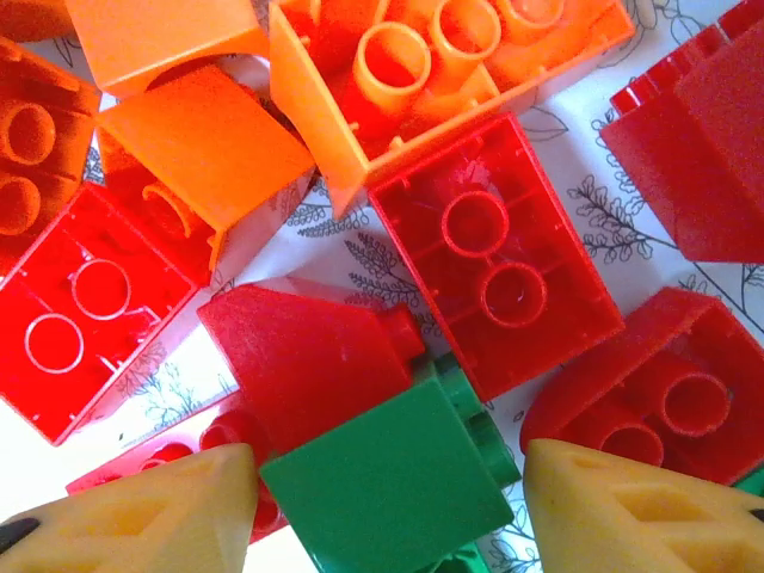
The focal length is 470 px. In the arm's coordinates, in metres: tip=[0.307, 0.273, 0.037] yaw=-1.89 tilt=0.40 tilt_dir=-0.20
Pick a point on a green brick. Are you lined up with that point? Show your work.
Green brick: at (394, 478)
Going straight down, the gripper lands at: (391, 463)
Gap right in the image: about 0.001 m
Gap up in the image: about 0.000 m
Image right, in the arm's axes = (cos(yaw), sin(yaw)) = (cos(-1.89), sin(-1.89)) = (-0.314, -0.949)
Image up, in the arm's axes = (-sin(yaw), cos(yaw)) = (0.949, -0.314)
Move = gap right * image right + gap up * image up = 0.001 * (-0.314, -0.949) + 0.000 * (0.949, -0.314) = (0.000, -0.001) m
Target = tip + move = (0.307, 0.273) + (0.000, -0.001) = (0.307, 0.272) m
Distance to move = sqrt(0.000^2 + (-0.001)^2) = 0.001 m
Lined up (within 0.02 m)? 0.001 < 0.02, so yes
